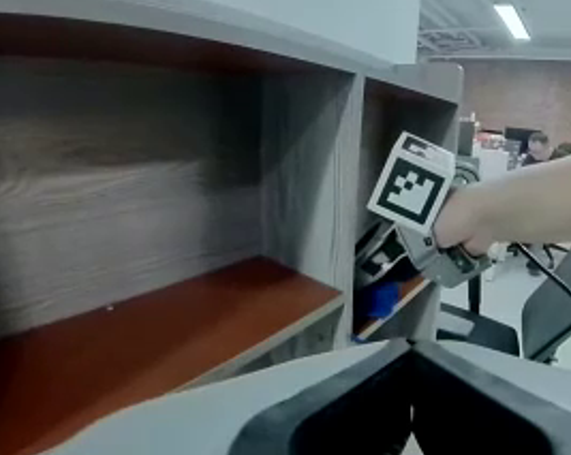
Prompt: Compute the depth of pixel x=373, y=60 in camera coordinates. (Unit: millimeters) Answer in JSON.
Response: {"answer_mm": 447}

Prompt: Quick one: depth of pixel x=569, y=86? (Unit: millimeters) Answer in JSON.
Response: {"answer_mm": 2759}

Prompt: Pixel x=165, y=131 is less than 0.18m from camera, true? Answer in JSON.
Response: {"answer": false}

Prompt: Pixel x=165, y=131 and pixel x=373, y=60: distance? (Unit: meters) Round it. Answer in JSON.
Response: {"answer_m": 0.33}

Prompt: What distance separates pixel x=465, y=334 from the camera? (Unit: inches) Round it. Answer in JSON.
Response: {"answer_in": 28}

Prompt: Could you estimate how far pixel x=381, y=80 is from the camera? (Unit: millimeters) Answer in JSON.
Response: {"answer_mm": 273}

